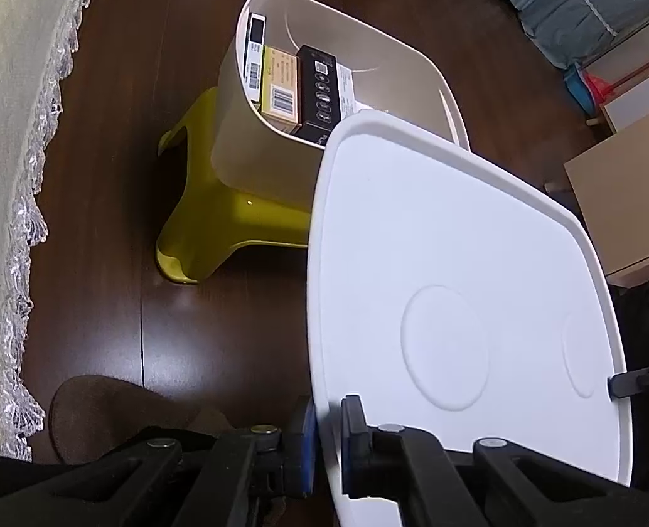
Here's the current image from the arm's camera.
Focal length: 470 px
Is the cream open bin located at (410,56) or the yellow plastic stool located at (213,223) the nearer one?
[A] the yellow plastic stool
[B] the cream open bin
A
the depth at the surface at (22,174)?
[A] 78.5 cm
[B] 123.4 cm
[C] 50.0 cm
[D] 31.8 cm
D
distance from the cream open bin located at (410,56) to the yellow plastic stool located at (213,223)?
[A] 53.8 cm
[B] 35.4 cm
B
Please give distance of the surface at (410,450) from the surface at (22,174).
[A] 36.4 cm
[B] 16.8 cm
A
Work out how far the surface at (69,214) is from the camera's viewpoint.
[A] 30.3 cm
[B] 178.7 cm
[C] 54.7 cm
[D] 98.9 cm
C
Which is closer: the surface at (59,19), the surface at (125,484)?
[A] the surface at (125,484)
[B] the surface at (59,19)
A
distance from camera to the surface at (410,450)?
[A] 9.1 cm
[B] 4.9 cm
A
Estimate the camera's range to the surface at (292,283).
[A] 36.7 cm
[B] 69.4 cm
B
